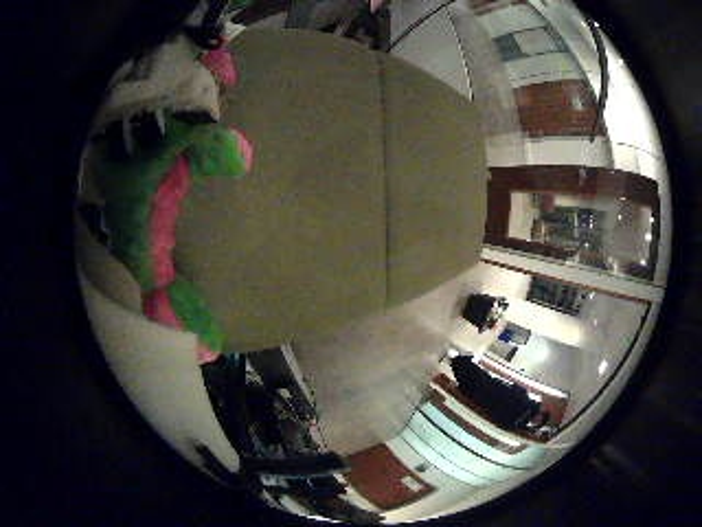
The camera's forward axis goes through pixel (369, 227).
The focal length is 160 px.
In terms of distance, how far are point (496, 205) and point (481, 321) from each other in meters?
1.236

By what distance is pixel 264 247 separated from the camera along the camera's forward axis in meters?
0.260

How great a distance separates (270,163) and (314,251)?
0.181 metres

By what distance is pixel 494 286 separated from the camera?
6.936 ft

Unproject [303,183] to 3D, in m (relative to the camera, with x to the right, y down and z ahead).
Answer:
(-0.124, -0.076, 0.282)

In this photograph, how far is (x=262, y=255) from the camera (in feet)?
0.851

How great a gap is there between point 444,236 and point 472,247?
9.43 inches

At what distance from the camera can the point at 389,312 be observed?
1.057 meters

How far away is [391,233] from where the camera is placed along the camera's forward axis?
39.8cm

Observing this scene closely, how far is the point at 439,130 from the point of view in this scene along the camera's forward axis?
1.453 ft

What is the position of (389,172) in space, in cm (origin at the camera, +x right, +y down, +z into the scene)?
(4.1, -12.2, 37.1)

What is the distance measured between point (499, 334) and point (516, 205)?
4337 millimetres

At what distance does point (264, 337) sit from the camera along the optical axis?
27.0cm

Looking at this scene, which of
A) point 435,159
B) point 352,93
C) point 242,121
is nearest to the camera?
point 242,121

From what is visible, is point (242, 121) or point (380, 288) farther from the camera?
point (380, 288)

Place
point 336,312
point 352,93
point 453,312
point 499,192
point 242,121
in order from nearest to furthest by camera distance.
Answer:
point 242,121, point 352,93, point 336,312, point 499,192, point 453,312

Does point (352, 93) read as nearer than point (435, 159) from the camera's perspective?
Yes

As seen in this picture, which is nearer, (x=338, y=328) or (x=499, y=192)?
(x=338, y=328)

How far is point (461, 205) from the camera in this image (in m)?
0.542

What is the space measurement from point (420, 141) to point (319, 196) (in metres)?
0.306

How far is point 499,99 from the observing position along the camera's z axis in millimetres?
1169

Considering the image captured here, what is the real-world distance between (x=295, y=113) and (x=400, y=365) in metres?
1.912

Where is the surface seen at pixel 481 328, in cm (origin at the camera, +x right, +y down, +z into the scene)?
(117.9, 110.6, 136.4)
